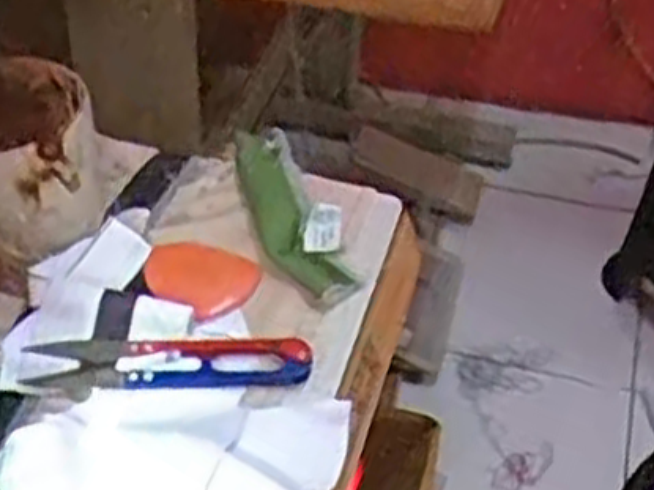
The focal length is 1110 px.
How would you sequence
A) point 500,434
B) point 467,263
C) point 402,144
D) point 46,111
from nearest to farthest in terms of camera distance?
point 46,111 < point 500,434 < point 467,263 < point 402,144

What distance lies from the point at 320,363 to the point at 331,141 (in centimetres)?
141.2

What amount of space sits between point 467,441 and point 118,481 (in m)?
1.062

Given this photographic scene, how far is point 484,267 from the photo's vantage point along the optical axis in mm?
1679

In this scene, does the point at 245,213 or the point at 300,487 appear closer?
the point at 300,487

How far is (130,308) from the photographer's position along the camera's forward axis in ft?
1.570

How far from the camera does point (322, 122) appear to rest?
1.841 meters

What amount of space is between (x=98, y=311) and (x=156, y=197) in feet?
0.320

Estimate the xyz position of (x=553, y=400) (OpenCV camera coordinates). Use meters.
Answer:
(0.307, 0.211, 1.504)

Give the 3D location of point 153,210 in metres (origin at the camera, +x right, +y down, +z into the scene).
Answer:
(-0.086, -0.017, 0.552)

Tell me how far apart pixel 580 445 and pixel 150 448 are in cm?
110.7

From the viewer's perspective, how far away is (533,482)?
54.94 inches

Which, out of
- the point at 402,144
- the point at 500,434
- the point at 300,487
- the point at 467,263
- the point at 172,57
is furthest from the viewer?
the point at 402,144

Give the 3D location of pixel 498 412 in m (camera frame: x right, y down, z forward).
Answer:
(0.230, 0.223, 1.488)

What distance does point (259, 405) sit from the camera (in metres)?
0.456

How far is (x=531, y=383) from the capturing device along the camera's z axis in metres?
1.537

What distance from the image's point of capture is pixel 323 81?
69.25 inches

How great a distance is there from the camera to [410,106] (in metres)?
1.941

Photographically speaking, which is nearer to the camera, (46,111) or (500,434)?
(46,111)

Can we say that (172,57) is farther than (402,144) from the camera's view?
No

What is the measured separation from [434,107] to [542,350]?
1.865ft

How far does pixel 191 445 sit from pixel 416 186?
147.6 cm

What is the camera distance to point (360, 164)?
1898mm
